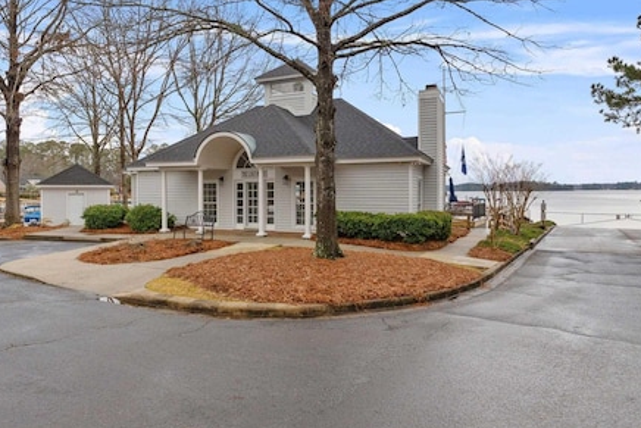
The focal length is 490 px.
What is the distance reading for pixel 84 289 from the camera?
8.16m

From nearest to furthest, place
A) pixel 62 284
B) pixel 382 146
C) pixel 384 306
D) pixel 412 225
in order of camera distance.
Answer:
pixel 384 306 < pixel 62 284 < pixel 412 225 < pixel 382 146

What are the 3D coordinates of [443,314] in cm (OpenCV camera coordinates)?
(168, 136, 673)

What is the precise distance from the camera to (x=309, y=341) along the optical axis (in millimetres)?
5383

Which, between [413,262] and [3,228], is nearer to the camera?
[413,262]

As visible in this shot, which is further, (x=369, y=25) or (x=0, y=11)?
(x=0, y=11)

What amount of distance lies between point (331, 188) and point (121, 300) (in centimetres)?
428

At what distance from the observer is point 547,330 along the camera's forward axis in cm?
588

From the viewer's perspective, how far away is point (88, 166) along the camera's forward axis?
2541 inches

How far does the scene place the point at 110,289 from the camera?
805 cm

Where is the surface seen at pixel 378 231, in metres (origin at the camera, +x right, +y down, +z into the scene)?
(1.72, 0.51, 14.47)

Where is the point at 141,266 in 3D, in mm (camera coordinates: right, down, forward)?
(-3690, 1082, 10123)

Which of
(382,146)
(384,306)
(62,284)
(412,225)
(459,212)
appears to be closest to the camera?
(384,306)

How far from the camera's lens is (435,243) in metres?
14.1

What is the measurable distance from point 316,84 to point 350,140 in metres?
8.01

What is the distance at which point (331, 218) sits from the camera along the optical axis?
9549 millimetres

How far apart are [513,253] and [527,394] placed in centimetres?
983

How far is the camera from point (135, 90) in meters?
28.5

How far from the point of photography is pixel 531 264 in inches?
480

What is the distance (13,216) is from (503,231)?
20290mm

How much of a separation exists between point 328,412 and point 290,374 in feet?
2.80

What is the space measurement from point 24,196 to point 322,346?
220ft

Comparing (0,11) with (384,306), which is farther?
(0,11)
